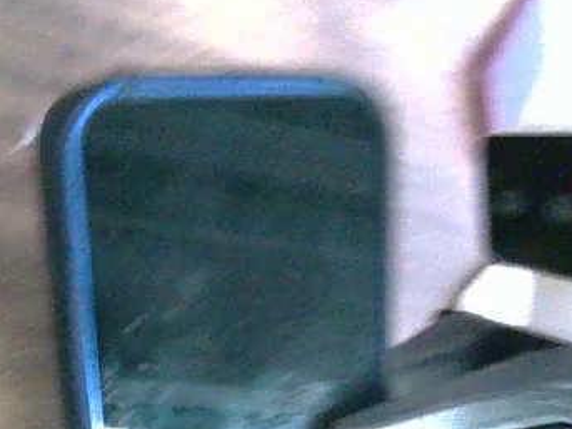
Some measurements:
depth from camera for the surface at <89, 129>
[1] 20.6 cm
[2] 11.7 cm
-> [2] 11.7 cm
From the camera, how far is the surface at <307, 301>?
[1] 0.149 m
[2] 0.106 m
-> [1] 0.149 m
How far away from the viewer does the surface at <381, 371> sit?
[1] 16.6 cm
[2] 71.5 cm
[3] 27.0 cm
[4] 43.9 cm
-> [1] 16.6 cm
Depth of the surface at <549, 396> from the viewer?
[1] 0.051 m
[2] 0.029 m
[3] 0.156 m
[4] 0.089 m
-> [3] 0.156 m
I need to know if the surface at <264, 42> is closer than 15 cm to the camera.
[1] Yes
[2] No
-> [2] No
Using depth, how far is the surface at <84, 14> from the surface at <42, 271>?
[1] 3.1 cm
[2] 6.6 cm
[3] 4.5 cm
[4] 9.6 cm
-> [2] 6.6 cm
